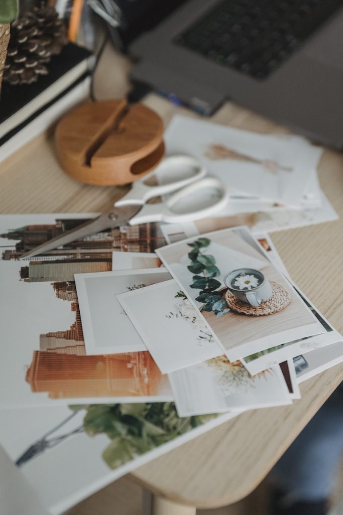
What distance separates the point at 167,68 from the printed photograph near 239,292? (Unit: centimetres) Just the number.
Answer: 27.3
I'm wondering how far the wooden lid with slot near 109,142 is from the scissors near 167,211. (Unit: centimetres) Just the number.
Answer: 7.7
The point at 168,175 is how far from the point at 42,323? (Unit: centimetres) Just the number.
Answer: 18.9
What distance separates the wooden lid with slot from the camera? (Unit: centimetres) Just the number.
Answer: 65.1
